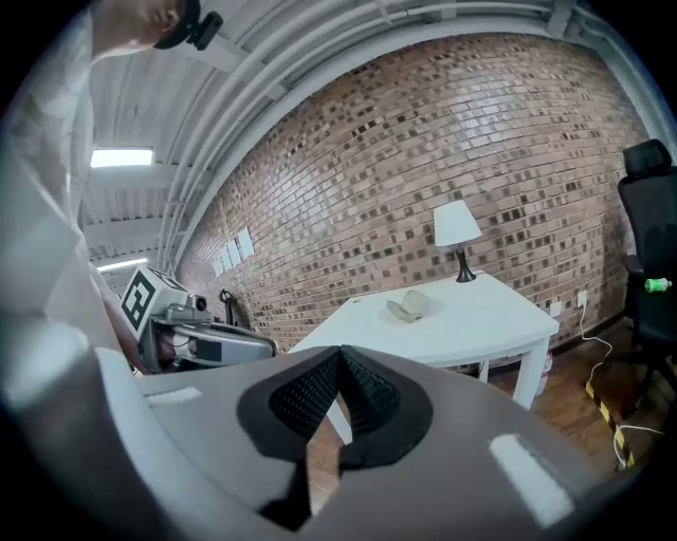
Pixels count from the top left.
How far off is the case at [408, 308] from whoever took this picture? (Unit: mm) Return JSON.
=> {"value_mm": 564}
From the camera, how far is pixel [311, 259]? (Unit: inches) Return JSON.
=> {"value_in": 45.4}
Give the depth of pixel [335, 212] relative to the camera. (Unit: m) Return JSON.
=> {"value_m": 1.002}
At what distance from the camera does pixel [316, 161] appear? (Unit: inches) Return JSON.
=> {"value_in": 39.1}
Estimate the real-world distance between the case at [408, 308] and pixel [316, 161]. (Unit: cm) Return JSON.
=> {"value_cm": 108.3}
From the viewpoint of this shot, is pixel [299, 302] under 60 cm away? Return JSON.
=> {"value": false}
